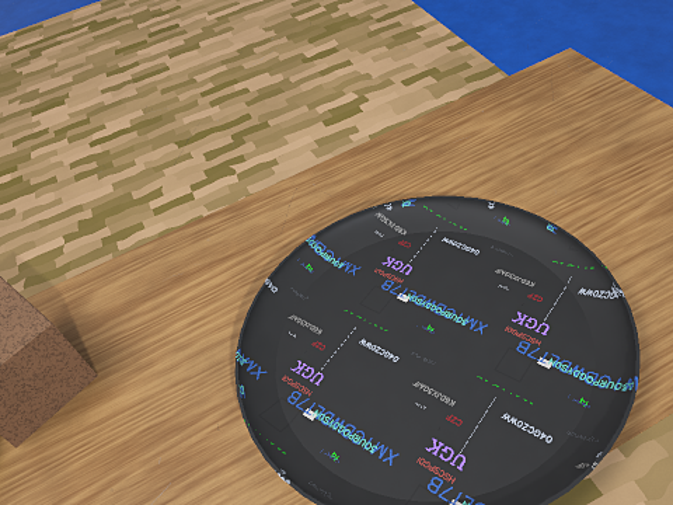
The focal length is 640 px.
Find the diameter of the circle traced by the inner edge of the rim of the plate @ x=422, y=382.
Around 0.221 m.

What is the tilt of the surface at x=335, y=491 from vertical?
Around 63°.

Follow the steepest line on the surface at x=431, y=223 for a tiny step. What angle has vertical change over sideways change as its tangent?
Around 24°.

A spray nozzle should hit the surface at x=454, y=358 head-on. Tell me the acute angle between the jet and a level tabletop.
Around 90°.

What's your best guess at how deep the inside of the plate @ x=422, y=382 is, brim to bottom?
Around 0.014 m.

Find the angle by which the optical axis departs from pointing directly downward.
Around 44°.

